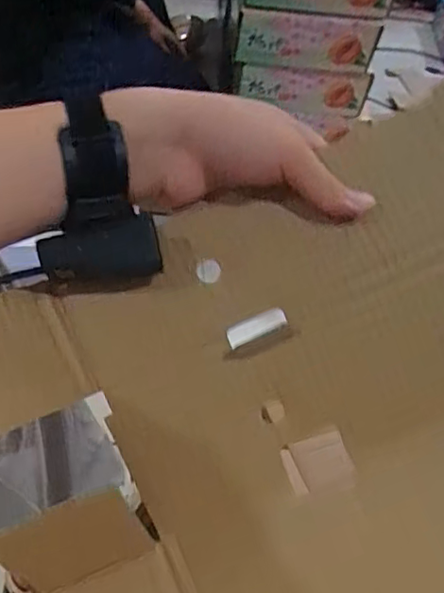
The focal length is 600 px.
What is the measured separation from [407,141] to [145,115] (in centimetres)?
16.6

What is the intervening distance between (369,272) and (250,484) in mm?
154

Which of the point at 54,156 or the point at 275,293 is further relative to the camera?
the point at 275,293

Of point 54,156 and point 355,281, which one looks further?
point 355,281

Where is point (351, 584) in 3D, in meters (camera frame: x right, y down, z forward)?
(0.082, 0.180, 0.369)

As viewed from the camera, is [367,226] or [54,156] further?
[367,226]

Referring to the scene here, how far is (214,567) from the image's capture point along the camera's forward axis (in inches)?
14.78

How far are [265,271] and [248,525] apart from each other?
0.163m

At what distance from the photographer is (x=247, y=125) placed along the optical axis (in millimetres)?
355

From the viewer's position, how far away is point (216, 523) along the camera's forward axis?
37.8cm

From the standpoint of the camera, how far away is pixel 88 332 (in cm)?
37.0

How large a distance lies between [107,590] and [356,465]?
0.180 m

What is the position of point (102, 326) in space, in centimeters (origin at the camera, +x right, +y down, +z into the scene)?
(-7.6, 1.9, 37.2)

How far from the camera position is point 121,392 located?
0.375 m

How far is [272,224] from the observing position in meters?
0.380

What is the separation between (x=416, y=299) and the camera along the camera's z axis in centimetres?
38.1

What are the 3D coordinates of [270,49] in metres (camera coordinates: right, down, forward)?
(0.090, -0.466, 1.181)

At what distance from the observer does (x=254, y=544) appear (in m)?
0.376

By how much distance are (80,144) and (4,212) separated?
0.202ft

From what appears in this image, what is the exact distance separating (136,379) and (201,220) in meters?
0.108

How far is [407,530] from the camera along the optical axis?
1.223ft
